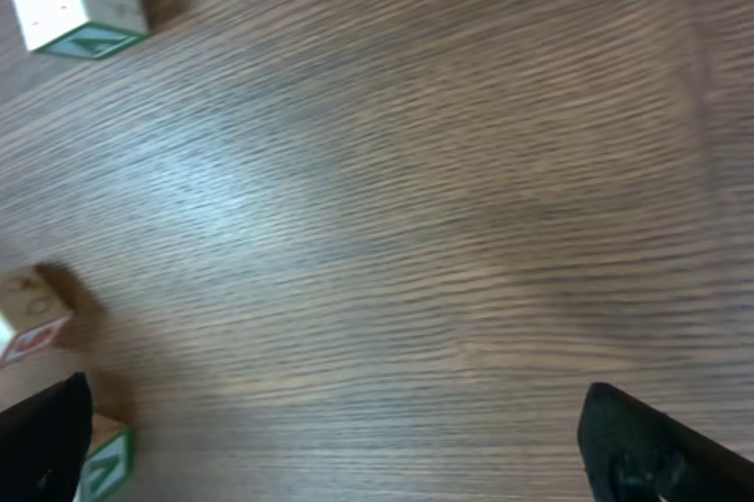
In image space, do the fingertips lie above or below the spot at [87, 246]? below
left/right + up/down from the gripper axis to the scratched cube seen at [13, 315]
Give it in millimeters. 135 to the left and 52 down
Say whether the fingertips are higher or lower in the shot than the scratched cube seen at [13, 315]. lower
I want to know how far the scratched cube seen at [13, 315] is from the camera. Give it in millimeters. 209
